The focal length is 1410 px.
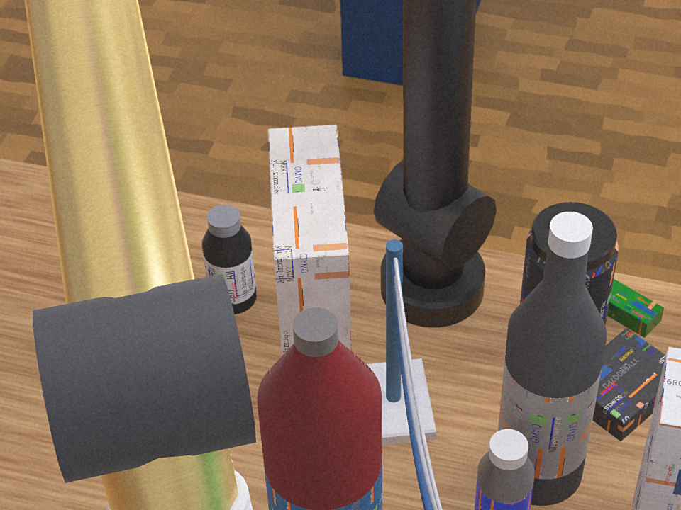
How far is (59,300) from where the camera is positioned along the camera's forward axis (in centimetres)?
137.5

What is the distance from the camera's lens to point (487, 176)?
8.974 ft

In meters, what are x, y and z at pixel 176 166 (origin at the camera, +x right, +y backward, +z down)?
(-0.322, -2.774, -0.173)

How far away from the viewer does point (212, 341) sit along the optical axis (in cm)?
61.9

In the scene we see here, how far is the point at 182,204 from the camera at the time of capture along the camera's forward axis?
57.57 inches

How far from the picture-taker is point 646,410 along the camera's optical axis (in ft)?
4.092

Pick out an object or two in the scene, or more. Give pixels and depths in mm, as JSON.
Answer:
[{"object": "box", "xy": [308, 227], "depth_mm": 1161}]

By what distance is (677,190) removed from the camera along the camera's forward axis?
2696 millimetres

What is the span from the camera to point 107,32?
74.4 cm

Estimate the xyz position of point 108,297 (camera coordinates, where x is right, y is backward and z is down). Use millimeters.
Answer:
(-106, -643, 19)

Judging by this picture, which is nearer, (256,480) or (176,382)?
(176,382)

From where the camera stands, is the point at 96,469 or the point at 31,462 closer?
the point at 96,469

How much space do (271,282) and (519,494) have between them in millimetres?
376

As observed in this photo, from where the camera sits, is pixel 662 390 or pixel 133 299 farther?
pixel 662 390

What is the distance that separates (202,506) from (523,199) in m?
2.089

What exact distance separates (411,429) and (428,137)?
24.8cm

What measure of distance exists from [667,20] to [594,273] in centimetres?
196.5

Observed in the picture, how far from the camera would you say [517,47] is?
3.004m
